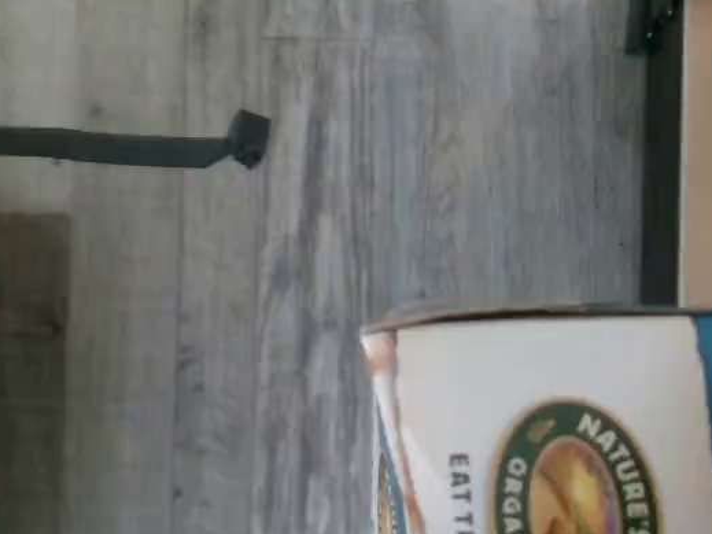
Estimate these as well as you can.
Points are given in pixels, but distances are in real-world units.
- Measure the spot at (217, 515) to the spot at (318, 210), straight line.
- Somewhere around 19.2 cm.
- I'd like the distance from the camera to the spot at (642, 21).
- It's 47.6 cm away.
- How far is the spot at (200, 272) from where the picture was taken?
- It's roughly 50.9 cm from the lens.
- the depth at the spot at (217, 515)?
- It's 49.9 cm away.
